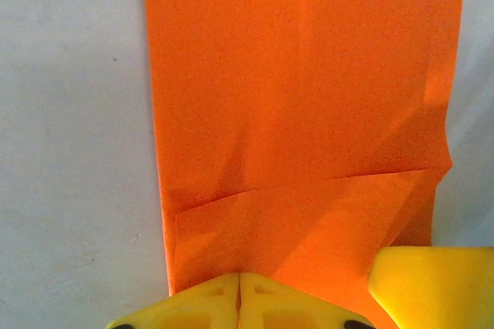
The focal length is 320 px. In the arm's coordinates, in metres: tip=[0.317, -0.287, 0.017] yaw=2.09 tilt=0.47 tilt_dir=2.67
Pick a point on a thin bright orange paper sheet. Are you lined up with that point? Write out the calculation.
Thin bright orange paper sheet: pixel (302, 85)
Going straight down, the gripper lands at: (238, 289)
Offset right in the picture ≈ 0.018 m
Offset up in the picture ≈ 0.059 m
Picture right, in the arm's axes = (cos(yaw), sin(yaw)) = (cos(2.09), sin(2.09)) = (-0.496, 0.868)
Picture up, in the arm's axes = (-sin(yaw), cos(yaw)) = (-0.868, -0.496)
Move = offset right * picture right + offset up * picture up = 0.018 * (-0.496, 0.868) + 0.059 * (-0.868, -0.496) = (-0.060, -0.014) m
Goal = tip + move = (0.317, -0.287) + (-0.060, -0.014) = (0.257, -0.301) m
Length of the move = sqrt((-0.060)^2 + (-0.014)^2) = 0.062 m
Lined up (within 0.02 m)? 0.062 >= 0.02, so no
